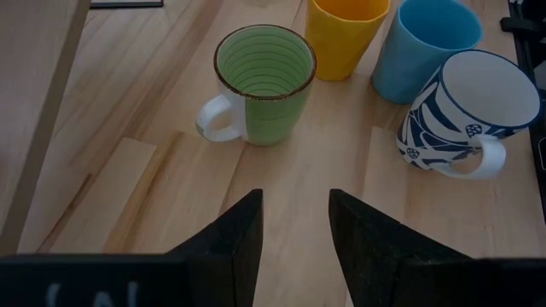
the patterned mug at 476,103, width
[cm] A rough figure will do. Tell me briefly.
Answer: In reality, the patterned mug at 476,103 is 7 cm wide.
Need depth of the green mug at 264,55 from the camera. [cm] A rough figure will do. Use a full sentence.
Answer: From the lens, the green mug at 264,55 is about 27 cm away.
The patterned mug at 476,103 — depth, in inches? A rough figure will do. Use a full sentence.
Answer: From the viewpoint of this photo, the patterned mug at 476,103 is 10 in away.
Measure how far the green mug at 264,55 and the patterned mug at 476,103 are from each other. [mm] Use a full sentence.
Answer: The 3D distance between the green mug at 264,55 and the patterned mug at 476,103 comes to 205 mm.
